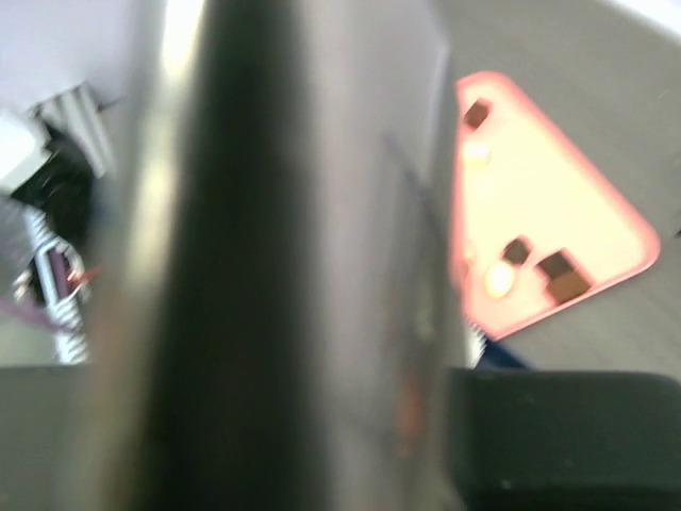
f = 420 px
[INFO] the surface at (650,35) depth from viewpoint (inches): 21.3
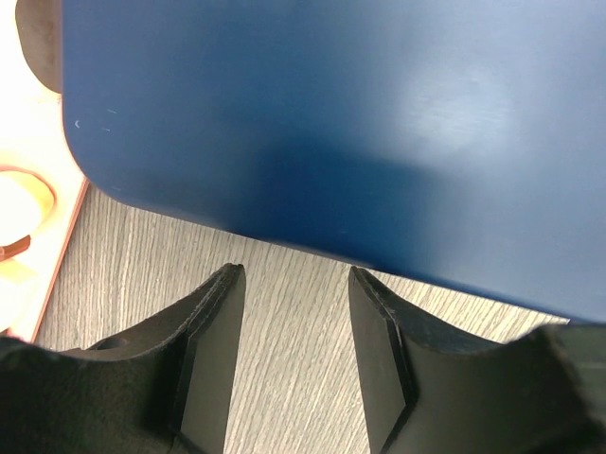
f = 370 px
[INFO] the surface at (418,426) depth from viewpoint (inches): 2.7
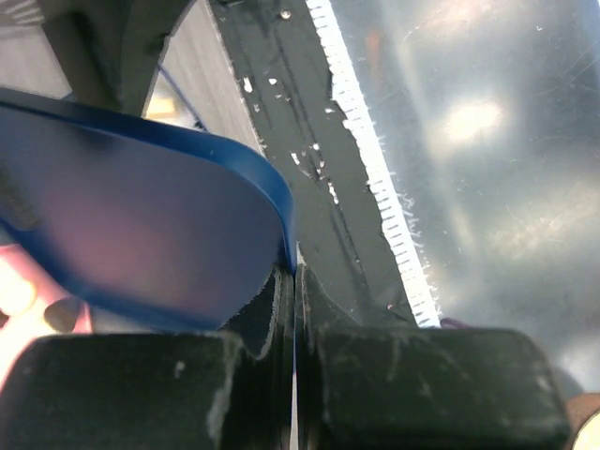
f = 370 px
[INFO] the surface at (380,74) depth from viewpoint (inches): 16.7
